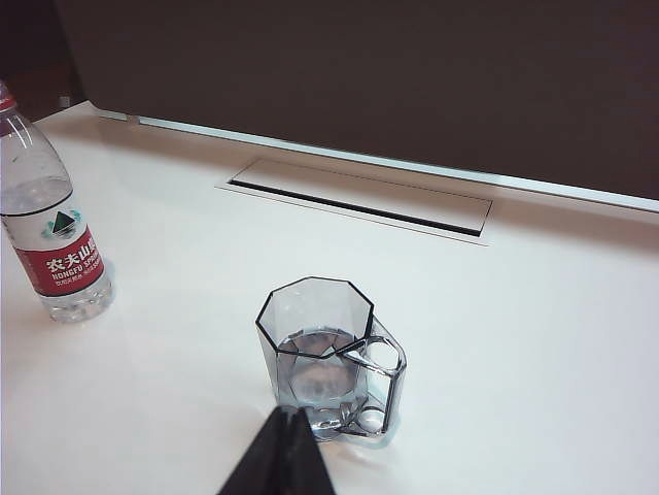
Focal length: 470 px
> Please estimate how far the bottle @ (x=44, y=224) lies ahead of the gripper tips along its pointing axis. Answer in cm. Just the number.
28.6
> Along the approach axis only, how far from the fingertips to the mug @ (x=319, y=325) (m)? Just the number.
0.225
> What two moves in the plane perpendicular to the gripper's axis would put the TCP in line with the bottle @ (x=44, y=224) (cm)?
24.6 left, 11.3 down
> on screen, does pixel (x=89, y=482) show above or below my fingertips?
below
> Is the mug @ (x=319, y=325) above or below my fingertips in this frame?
above
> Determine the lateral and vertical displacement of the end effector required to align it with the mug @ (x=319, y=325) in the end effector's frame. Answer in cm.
0.8 left, 16.9 down
